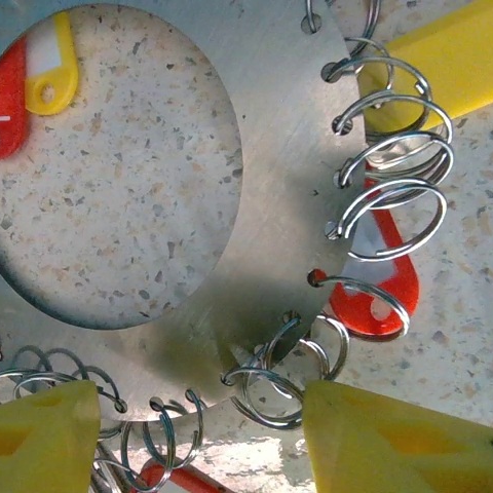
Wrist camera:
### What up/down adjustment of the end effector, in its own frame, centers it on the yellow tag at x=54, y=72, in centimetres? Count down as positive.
-6.7

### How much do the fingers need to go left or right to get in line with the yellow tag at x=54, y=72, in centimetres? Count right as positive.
-4.2

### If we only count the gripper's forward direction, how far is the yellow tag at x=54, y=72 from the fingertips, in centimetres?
5.8

